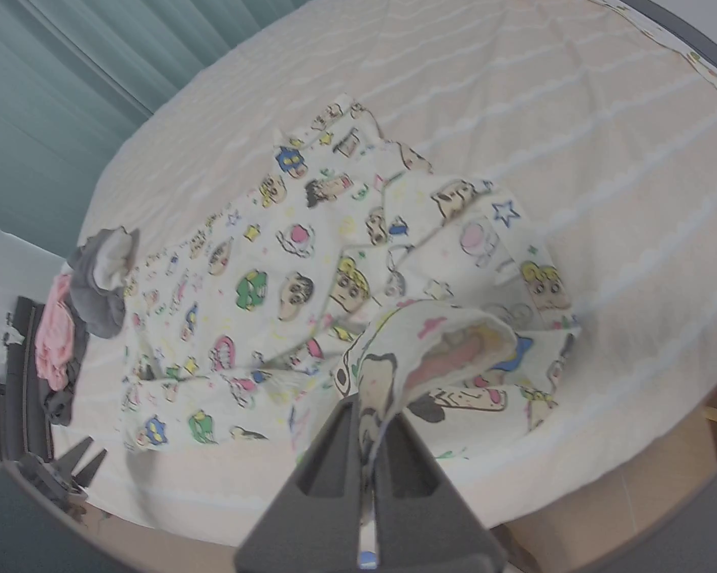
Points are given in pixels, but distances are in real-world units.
[INFO] point (550,331) ↔ point (178,193) distance: 62.4 centimeters.
[INFO] depth to point (388,45): 35.1 centimeters.
[INFO] point (574,343) camera range: 16.9 centimeters.
[INFO] point (284,73) depth (from camera): 45.8 centimeters.
[INFO] further back: point (550,331) or point (178,193): Point (178,193).
